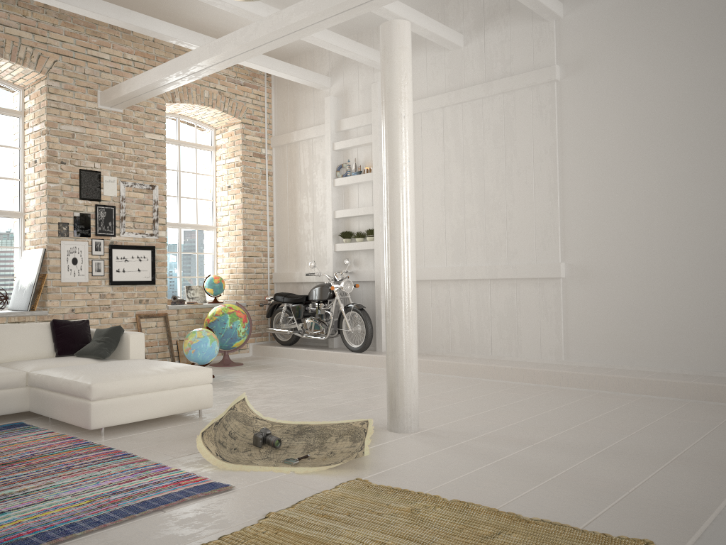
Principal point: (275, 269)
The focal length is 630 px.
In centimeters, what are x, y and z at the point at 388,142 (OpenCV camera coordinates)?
(86, -96, 478)

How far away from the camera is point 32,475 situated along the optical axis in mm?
3768

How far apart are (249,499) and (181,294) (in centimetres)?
682

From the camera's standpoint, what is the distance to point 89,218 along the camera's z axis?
8.10m

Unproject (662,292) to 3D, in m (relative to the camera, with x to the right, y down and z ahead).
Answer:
(3.94, 0.24, 6.44)

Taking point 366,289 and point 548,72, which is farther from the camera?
point 366,289

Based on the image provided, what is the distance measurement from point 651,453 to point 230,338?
5.53 metres

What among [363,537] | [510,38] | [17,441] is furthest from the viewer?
[510,38]

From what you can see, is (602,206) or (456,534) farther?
(602,206)

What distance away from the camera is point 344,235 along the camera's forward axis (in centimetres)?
924

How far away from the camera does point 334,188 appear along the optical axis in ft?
30.9

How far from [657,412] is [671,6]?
4104 mm

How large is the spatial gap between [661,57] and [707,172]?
129cm

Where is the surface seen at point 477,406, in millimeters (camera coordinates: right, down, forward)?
(1814, 1231, 5686)

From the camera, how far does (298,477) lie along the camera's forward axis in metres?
3.65

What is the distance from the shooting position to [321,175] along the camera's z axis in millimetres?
9728

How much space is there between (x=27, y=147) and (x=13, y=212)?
85 centimetres

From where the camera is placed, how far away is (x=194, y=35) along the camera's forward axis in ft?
25.6

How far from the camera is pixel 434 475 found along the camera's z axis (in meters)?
3.67

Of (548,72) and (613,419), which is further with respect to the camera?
(548,72)

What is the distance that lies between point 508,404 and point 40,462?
4020 mm

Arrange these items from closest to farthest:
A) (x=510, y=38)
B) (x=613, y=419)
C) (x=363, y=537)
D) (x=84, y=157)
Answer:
(x=363, y=537), (x=613, y=419), (x=510, y=38), (x=84, y=157)

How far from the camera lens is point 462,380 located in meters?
7.18
